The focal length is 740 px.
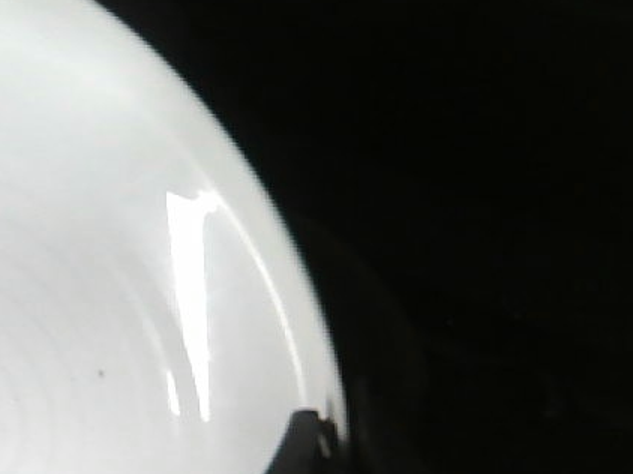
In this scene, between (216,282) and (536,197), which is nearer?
(216,282)

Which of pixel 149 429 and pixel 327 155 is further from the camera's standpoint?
pixel 327 155

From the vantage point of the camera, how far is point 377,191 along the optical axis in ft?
0.636

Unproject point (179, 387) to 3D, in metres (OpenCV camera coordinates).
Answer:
(-0.025, 0.027, 0.132)

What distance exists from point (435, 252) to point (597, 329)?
4.3 cm

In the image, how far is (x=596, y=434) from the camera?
0.567 feet

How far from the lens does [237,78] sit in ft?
0.688

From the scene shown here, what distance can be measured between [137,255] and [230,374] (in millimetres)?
27

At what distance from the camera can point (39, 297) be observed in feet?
0.456

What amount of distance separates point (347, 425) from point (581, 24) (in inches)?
5.34

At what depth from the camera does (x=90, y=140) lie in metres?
0.136

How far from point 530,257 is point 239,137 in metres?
0.084

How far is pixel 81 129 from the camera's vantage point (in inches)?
5.35

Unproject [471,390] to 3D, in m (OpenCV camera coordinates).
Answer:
(0.038, 0.038, 0.181)

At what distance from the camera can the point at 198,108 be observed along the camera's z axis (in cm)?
21.1

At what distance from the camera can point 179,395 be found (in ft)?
0.435

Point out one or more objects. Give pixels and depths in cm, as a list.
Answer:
- plate [21, 341]: 14.0 cm

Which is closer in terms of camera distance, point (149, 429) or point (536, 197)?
point (149, 429)
